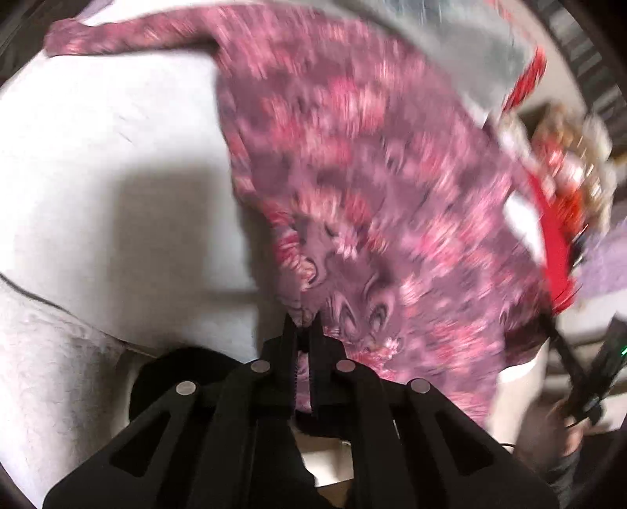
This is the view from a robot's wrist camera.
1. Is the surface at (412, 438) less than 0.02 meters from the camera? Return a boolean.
false
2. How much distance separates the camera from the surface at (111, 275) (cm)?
13.0 centimeters
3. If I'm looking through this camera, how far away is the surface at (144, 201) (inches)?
5.2 inches
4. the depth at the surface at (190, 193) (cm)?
14.1 centimeters
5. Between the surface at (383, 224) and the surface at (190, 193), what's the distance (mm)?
138 millimeters
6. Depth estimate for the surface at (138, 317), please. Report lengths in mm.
143 millimeters
